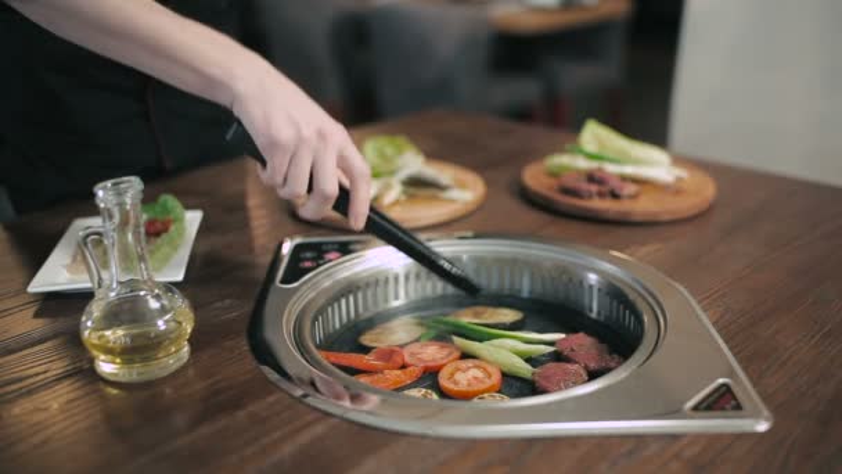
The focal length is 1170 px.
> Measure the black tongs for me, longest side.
approx. 26.9 cm
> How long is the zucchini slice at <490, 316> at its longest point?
approx. 6.9 cm
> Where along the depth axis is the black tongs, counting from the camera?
approx. 106.2 cm
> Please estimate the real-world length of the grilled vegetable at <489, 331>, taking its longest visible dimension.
approx. 12.9 cm
